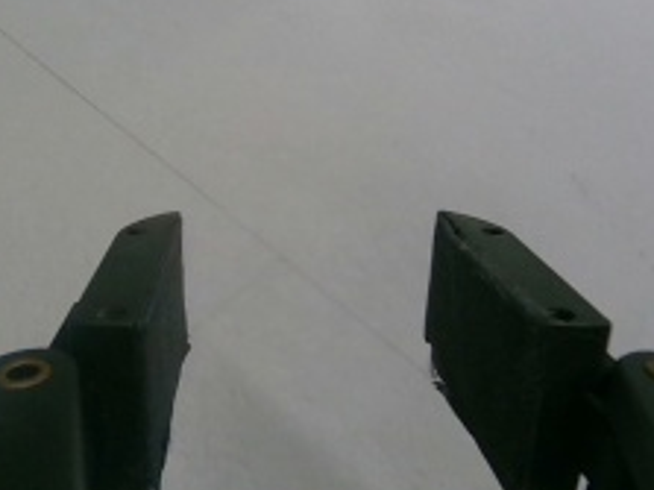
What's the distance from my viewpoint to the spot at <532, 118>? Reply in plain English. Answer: About 22.9 cm.
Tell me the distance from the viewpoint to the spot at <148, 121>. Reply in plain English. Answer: 22.0 cm, roughly.
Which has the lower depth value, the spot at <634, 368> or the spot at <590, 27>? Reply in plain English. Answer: I'd say the spot at <634, 368>.
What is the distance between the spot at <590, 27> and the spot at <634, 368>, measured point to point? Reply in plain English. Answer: It comes to 22.5 cm.
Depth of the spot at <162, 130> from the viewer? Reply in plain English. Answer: 21.8 cm, roughly.
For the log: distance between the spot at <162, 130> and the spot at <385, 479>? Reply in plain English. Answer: About 13.5 cm, straight-line.
